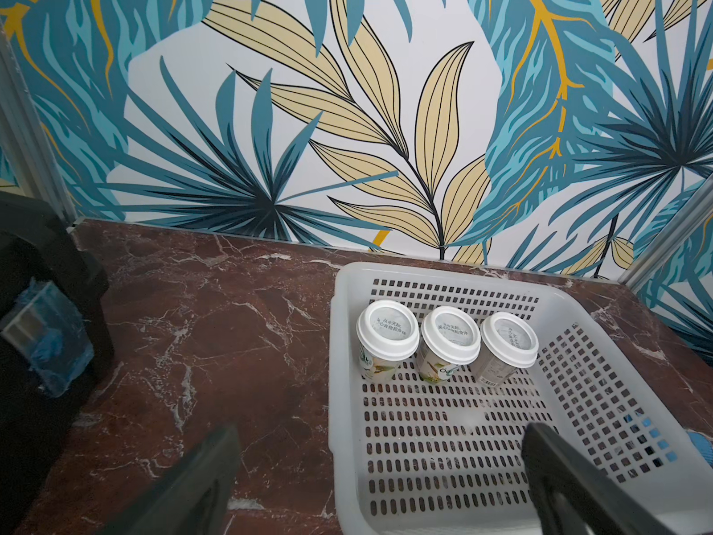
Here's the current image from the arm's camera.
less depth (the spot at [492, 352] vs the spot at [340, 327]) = spot at [340, 327]
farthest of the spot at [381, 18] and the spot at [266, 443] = spot at [381, 18]
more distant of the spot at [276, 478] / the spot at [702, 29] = spot at [702, 29]
